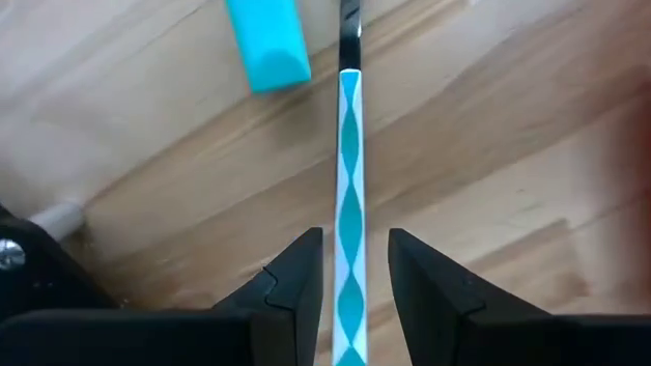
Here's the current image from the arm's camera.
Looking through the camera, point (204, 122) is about 11cm away.
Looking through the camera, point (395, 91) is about 11cm away.
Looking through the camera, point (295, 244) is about 9cm away.
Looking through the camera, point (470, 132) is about 11cm away.
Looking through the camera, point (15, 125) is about 11cm away.
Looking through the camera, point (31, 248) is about 10cm away.
